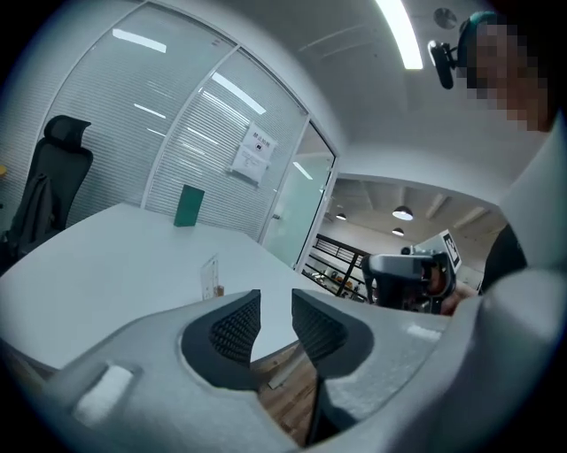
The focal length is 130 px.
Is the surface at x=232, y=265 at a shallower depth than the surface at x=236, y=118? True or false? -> True.
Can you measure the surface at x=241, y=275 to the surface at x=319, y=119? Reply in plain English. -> It's about 2.099 m.
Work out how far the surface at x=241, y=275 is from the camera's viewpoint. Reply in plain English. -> 0.499 m.
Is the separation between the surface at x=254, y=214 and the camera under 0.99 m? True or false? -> False.
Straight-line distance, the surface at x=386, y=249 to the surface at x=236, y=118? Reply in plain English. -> They're about 5.913 m apart.
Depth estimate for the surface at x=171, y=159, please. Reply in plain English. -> 0.731 m or so.
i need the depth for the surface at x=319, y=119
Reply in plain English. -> The camera is 1.554 m from the surface at x=319, y=119.
